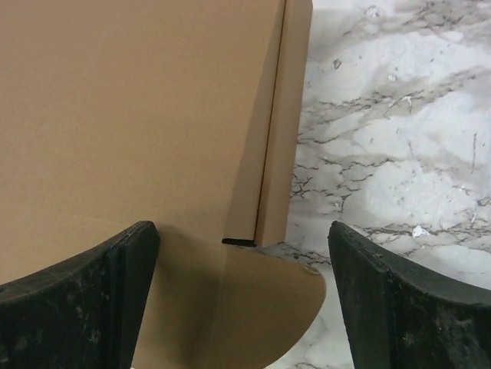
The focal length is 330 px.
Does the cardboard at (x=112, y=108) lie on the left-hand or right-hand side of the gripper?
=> Left.
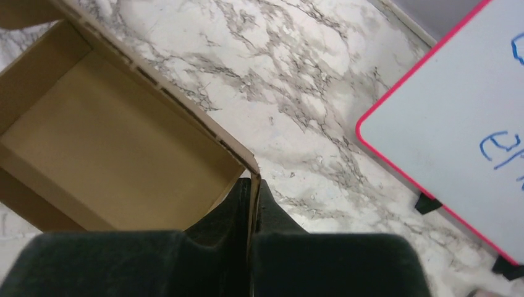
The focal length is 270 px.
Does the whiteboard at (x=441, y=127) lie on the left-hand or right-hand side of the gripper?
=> Right.
